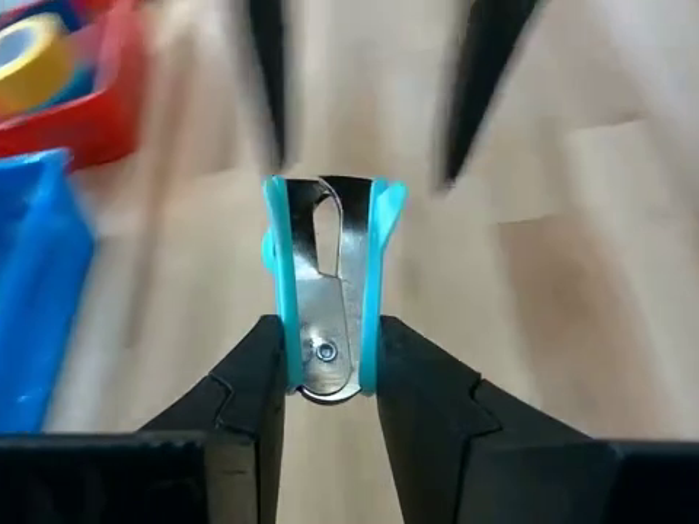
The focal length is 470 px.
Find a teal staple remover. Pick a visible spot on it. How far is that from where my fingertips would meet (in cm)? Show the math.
Where the fingertips would meet: pixel (331, 349), depth ≈ 11.0 cm
Teal staple remover: pixel (328, 303), depth ≈ 10.5 cm
Ahead = object depth − fingertip depth = 10.5 − 11.0 = -0.5 cm
Right of the fingertips ≈ -0.1 cm
Down from the fingertips ≈ -1.1 cm
Distance = √(ahead² + right² + down²) = √((-0.5)² + (-0.1)² + (-1.1)²) = 1.2 cm
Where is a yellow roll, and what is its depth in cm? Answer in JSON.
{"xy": [16, 72], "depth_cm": 27.5}
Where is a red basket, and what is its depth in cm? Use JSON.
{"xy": [88, 125], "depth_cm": 29.5}
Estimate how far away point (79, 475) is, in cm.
3.5
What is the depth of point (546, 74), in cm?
25.8
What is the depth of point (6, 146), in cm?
30.0
